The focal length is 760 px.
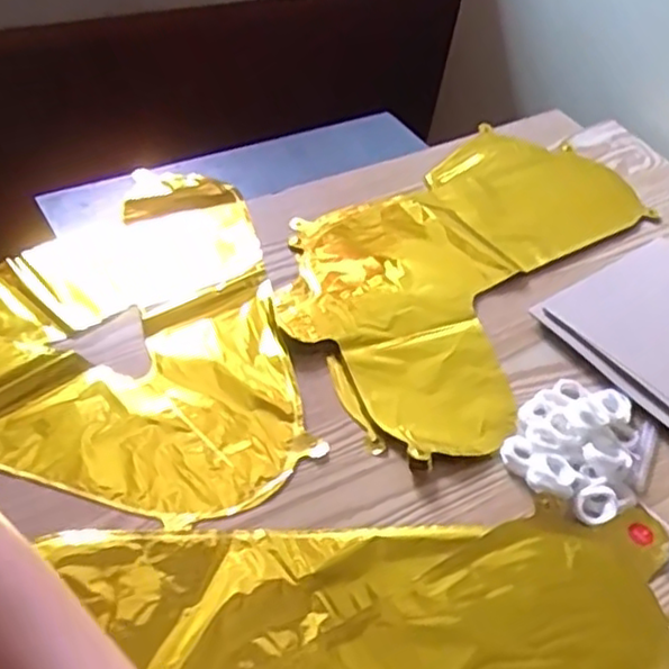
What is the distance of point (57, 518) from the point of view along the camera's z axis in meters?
0.450

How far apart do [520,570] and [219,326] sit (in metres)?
0.267

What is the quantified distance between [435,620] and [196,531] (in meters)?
0.149

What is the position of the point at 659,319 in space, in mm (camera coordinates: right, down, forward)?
(266, -12, 636)

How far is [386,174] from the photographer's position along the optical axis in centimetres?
74.4

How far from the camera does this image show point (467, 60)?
3.806 feet

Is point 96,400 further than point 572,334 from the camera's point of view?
No

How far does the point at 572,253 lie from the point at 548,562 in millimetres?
317

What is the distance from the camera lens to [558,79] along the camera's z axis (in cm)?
109.5

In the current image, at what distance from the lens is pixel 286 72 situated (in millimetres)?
1017

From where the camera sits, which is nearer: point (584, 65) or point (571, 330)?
point (571, 330)

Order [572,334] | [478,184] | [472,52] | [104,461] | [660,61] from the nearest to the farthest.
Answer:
[104,461] → [572,334] → [478,184] → [660,61] → [472,52]

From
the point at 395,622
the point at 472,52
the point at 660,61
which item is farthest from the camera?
the point at 472,52

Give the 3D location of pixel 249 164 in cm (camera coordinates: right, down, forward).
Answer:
(-8.9, -17.6, 78.1)

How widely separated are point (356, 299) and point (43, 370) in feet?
0.790

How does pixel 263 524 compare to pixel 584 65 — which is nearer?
pixel 263 524

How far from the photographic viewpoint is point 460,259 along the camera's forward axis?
0.667 m

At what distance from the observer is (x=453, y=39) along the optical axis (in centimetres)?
114.1

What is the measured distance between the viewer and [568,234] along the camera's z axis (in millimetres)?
713

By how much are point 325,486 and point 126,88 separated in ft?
2.164

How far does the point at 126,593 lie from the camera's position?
429mm

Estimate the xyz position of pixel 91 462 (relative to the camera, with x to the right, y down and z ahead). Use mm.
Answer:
(-155, 82, 479)

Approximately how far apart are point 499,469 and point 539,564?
0.070m
